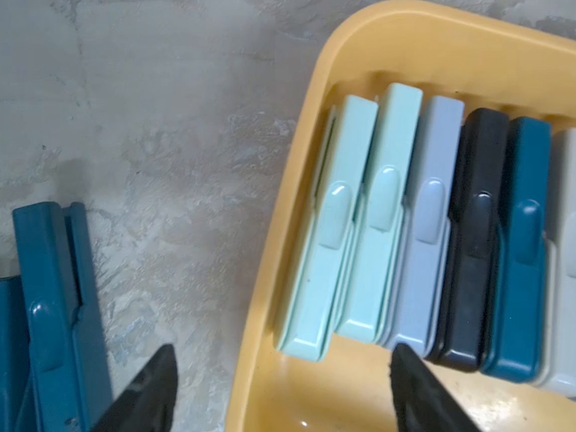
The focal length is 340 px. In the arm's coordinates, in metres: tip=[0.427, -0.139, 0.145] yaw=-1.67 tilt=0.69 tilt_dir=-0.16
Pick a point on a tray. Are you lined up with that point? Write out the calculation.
Tray: pixel (309, 415)
Going straight down, the gripper lands at: (284, 307)
Offset right in the image ≈ 0.015 m
Offset up in the image ≈ -0.060 m
Image right, in the arm's axes = (cos(yaw), sin(yaw)) = (cos(-1.67), sin(-1.67)) = (-0.099, -0.995)
Image up, in the arm's axes = (-sin(yaw), cos(yaw)) = (0.995, -0.099)
Move = offset right · image right + offset up · image up = 0.015 · (-0.099, -0.995) + (-0.060) · (0.995, -0.099) = (-0.061, -0.009) m
Goal = tip + move = (0.427, -0.139) + (-0.061, -0.009) = (0.366, -0.148) m
Distance to move = √((-0.061)² + (-0.009)²) = 0.062 m
Lined up (within 0.02 m)? 0.062 ≥ 0.02, so no
